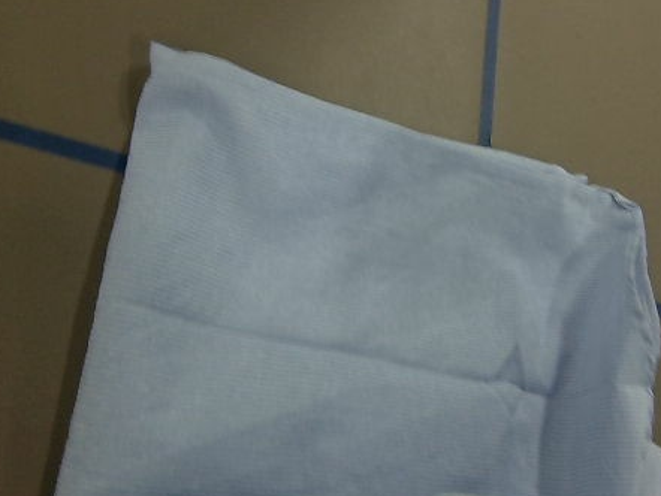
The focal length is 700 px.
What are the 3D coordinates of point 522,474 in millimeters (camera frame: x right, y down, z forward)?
(100, 118, 363)

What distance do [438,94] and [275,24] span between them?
4.20 inches

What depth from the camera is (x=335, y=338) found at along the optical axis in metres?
0.353

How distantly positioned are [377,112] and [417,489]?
0.207m

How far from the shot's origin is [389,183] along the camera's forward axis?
0.388 m

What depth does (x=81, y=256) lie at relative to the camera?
33.3 cm

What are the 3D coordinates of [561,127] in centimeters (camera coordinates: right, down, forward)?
(15.2, -7.9, 44.6)

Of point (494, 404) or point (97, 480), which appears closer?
point (97, 480)

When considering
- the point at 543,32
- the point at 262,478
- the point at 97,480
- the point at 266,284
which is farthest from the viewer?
the point at 543,32

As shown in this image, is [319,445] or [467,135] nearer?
[319,445]

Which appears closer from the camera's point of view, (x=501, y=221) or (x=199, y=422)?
(x=199, y=422)

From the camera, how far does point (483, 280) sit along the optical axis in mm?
389

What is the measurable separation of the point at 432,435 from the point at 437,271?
8.6cm

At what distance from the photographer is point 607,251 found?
0.426 meters

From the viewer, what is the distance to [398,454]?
35.1 centimetres

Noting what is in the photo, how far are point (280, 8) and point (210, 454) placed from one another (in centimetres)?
24.7

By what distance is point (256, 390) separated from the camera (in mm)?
338

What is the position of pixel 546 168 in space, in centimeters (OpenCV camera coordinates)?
(13.6, -5.0, 43.0)

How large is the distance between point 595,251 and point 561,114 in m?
0.096

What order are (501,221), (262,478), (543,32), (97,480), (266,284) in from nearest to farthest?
(97,480), (262,478), (266,284), (501,221), (543,32)

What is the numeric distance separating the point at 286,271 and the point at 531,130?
193 millimetres

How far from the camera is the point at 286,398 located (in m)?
0.341

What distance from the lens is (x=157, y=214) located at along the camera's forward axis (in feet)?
1.132
